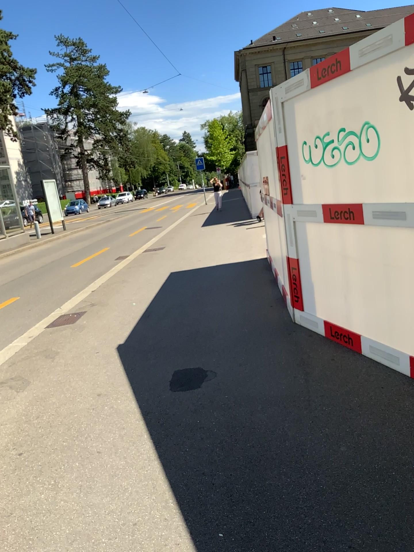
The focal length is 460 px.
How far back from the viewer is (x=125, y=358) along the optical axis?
4133 millimetres

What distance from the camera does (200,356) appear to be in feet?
12.9

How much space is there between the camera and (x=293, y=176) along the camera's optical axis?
13.1 ft

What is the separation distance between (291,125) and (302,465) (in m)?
2.70

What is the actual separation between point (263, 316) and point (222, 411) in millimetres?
1938

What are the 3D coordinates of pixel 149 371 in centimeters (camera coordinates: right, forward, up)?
(-48, 377, -79)

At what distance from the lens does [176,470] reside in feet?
7.87

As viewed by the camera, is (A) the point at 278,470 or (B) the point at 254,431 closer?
(A) the point at 278,470

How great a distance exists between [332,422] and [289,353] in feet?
3.68

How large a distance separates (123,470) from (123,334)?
2.58 meters

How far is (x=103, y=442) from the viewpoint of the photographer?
2.80 metres

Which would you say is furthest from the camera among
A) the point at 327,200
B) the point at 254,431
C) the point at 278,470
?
the point at 327,200

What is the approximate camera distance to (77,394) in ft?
11.7

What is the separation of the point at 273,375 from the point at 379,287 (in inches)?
38.2

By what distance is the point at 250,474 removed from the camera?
7.48 feet

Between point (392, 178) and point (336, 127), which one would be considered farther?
point (336, 127)

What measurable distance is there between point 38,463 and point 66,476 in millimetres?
274

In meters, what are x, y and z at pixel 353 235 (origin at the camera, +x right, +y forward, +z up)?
(1.05, 3.35, 0.28)

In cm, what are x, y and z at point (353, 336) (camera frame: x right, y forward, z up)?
(113, 358, -48)

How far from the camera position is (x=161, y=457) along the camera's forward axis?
2.54 metres

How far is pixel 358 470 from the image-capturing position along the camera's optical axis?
86.3 inches

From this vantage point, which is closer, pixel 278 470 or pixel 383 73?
pixel 278 470

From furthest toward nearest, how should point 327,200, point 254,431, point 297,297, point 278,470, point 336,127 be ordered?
point 297,297, point 327,200, point 336,127, point 254,431, point 278,470
